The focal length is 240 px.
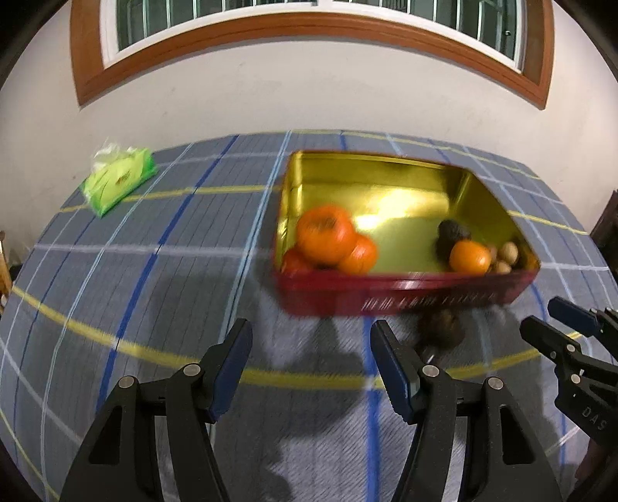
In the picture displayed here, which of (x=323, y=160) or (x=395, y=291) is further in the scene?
(x=323, y=160)

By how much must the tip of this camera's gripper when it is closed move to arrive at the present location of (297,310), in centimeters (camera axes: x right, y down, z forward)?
(-0.9, -0.1, 3.2)

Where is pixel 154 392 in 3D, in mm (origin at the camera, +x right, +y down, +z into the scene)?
(-55, 47, 62)

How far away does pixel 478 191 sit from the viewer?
23.4cm

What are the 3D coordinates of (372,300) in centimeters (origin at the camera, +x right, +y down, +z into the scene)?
(4.1, 2.5, 15.2)

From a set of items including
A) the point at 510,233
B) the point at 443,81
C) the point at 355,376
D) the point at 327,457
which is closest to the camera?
the point at 327,457

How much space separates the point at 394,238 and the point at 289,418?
0.185 metres

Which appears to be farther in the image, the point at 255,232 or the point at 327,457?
the point at 255,232

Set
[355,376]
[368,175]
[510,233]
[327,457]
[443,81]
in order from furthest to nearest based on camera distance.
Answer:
[443,81] > [368,175] > [510,233] > [355,376] > [327,457]

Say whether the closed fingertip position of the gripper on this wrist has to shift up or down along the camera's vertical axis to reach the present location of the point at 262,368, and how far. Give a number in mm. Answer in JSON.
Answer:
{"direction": "down", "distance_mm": 37}

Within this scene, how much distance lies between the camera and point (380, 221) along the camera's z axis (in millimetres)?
242

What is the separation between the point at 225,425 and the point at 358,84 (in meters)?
0.658

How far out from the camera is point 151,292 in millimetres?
183

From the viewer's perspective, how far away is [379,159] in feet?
0.831

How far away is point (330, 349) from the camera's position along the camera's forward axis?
0.511 ft

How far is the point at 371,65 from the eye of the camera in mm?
414

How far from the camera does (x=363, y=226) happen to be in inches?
9.29

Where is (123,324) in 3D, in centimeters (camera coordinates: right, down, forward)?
(-16.8, 5.7, 15.9)

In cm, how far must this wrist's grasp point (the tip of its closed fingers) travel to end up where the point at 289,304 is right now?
3.1

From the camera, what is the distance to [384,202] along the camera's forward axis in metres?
0.264

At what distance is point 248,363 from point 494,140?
0.876 metres

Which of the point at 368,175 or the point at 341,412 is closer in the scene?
the point at 341,412

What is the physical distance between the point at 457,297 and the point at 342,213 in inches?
4.20

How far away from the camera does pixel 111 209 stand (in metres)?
0.279

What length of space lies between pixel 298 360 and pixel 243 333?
0.065 meters

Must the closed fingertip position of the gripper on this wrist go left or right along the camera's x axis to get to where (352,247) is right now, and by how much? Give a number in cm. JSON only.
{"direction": "right", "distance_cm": 2.8}

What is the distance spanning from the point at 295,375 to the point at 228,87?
619 millimetres
